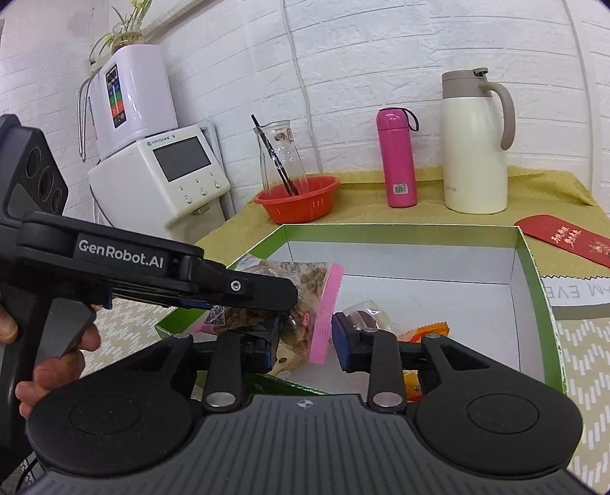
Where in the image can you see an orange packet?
(421, 330)

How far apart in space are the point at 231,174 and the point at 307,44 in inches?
16.80

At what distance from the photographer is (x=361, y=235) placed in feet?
1.029

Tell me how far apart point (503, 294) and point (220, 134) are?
0.773 meters

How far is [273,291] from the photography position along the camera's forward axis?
5.19 inches

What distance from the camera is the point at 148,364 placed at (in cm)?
6.7

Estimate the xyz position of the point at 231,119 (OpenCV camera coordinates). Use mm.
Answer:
(-206, -354, 710)

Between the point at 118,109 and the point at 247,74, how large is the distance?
1.208 ft

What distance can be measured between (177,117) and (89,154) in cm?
41.0

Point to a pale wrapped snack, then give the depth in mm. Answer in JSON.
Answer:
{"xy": [372, 310], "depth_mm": 236}

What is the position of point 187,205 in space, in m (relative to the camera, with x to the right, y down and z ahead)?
(-0.292, -0.104, 0.653)

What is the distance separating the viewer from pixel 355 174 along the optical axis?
2.076 feet

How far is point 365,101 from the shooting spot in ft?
1.825

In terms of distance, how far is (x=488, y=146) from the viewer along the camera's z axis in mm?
389

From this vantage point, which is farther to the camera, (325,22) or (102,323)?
(325,22)

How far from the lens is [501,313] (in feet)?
0.720

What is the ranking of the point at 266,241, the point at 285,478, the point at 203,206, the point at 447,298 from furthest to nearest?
the point at 203,206, the point at 266,241, the point at 447,298, the point at 285,478

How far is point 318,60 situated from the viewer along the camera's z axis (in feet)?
1.802

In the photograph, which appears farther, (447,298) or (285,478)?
(447,298)
